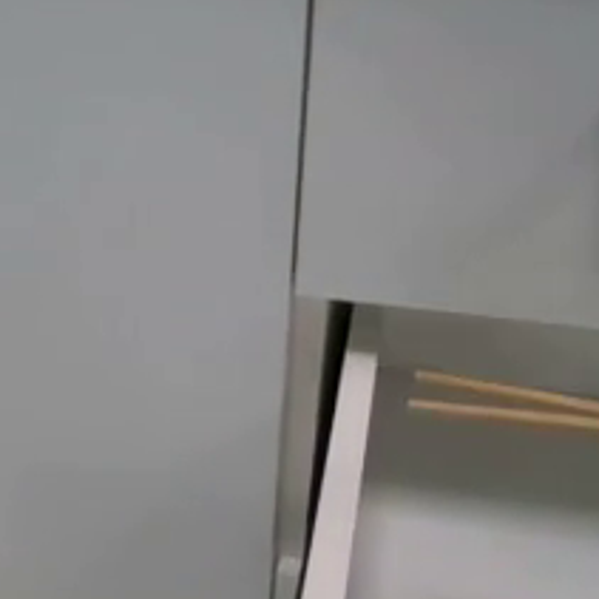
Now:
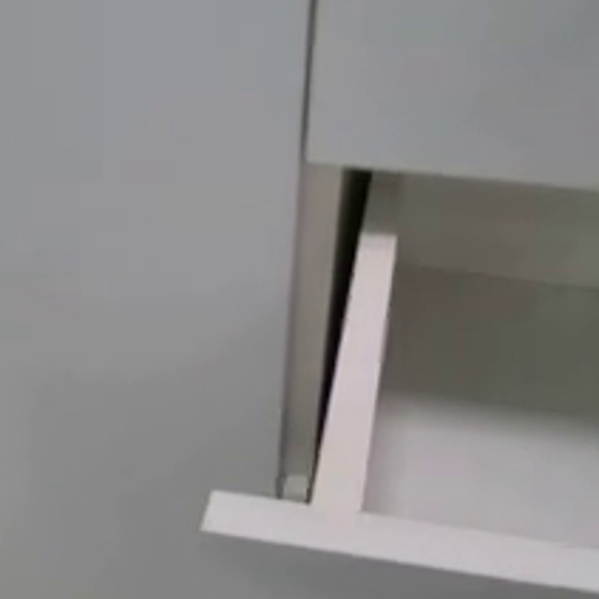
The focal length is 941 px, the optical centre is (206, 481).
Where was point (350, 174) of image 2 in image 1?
[334, 304]
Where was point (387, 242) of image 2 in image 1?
[368, 360]
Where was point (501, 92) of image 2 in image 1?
[465, 246]
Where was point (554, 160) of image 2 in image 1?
[514, 302]
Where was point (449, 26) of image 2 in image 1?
[420, 192]
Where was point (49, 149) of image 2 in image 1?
[66, 280]
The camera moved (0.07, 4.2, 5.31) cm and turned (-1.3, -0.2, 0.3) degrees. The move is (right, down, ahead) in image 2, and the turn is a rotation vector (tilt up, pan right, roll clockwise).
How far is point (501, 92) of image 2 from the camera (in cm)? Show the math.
Same point in image 1: (465, 246)
Lens distortion: small
Corrected for the turn = (465, 246) rotated by (1.3, 0.2, -0.3) degrees = (469, 222)
Parallax in y = 222 - 92 = 130 px
Pixels from centre = 222 - 481 = -259 px
Depth = (focal length * move down - pixels from centre * move ahead) / parallax = (941 * 4.2 - (-259) * 5.31) / 130 = (3952.2 - (-1375.29)) / 130 = 5327.49 / 130 = 41.0 cm
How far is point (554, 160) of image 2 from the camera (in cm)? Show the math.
Same point in image 1: (514, 302)
Lens distortion: small
Corrected for the turn = (514, 302) rotated by (1.3, 0.2, -0.3) degrees = (518, 278)
Parallax in y = 278 - 160 = 118 px
Pixels from centre = 278 - 481 = -203 px
Depth = (focal length * move down - pixels from centre * move ahead) / parallax = (941 * 4.2 - (-203) * 5.31) / 118 = (3952.2 - (-1077.93)) / 118 = 5030.13 / 118 = 42.6 cm
